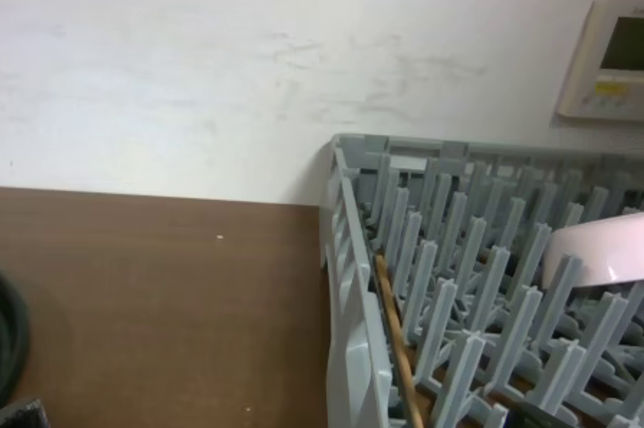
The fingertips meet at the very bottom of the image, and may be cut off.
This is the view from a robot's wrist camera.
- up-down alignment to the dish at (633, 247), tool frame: down 6.4 centimeters
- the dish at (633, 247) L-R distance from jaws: right 26.2 centimeters
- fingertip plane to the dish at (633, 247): 23.6 centimeters
